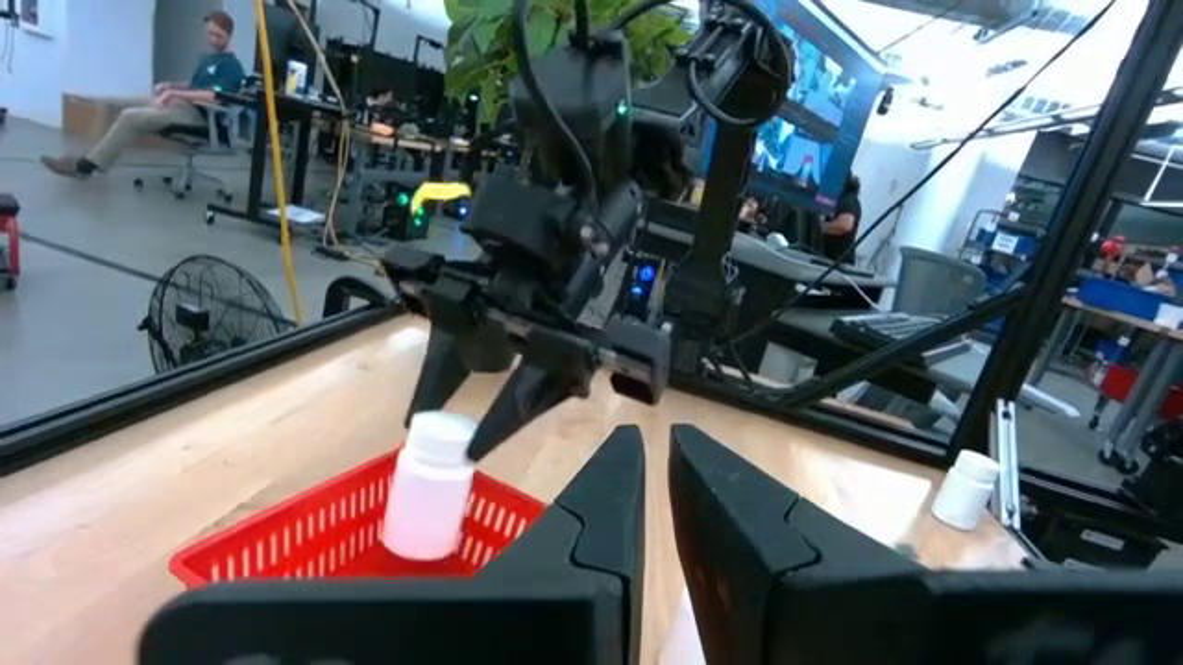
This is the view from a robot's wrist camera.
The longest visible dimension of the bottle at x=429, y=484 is 0.08 m.
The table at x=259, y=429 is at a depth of 0.44 m.
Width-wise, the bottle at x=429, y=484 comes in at 0.04 m.
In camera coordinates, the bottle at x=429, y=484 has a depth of 0.30 m.
